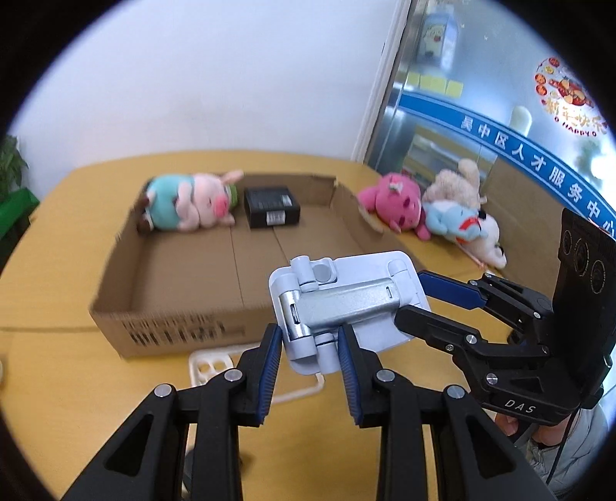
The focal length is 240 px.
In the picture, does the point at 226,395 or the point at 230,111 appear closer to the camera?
the point at 226,395

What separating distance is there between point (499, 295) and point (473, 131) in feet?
2.650

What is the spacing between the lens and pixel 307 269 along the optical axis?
127mm

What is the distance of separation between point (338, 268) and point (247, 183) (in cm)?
40.6

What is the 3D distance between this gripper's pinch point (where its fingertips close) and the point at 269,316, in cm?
11.5

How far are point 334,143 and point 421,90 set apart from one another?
0.491 m

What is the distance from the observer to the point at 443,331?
0.384 feet

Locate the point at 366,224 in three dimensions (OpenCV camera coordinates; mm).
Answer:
(114, -83, 460)

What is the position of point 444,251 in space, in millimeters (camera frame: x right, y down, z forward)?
(384, -44, 594)

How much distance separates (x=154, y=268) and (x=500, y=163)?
96.2cm

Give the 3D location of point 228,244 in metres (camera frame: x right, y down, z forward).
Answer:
(-0.141, -0.039, 0.394)

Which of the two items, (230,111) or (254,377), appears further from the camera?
(230,111)

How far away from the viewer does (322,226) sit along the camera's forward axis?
50.3 centimetres

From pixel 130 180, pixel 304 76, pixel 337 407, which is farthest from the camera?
pixel 304 76

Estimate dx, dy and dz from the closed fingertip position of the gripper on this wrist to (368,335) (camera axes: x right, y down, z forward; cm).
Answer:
(3.5, 0.6, 0.2)

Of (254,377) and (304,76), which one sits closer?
(254,377)

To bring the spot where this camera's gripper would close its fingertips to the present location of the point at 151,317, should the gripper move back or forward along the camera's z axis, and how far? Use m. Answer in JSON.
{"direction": "forward", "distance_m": 0.043}

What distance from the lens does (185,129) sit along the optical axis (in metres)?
0.699

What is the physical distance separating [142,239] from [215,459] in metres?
0.401

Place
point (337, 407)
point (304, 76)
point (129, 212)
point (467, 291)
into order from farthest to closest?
point (304, 76) → point (129, 212) → point (337, 407) → point (467, 291)

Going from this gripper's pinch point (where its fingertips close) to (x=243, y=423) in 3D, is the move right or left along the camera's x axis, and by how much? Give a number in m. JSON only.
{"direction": "left", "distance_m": 0.022}

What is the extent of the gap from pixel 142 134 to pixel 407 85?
1.149 metres

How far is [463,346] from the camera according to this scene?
10.4 cm

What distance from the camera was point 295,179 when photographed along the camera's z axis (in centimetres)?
51.3

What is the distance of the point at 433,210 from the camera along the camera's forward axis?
59.3 centimetres

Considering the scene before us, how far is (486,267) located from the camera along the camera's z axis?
577mm

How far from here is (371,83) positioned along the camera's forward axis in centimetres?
81.3
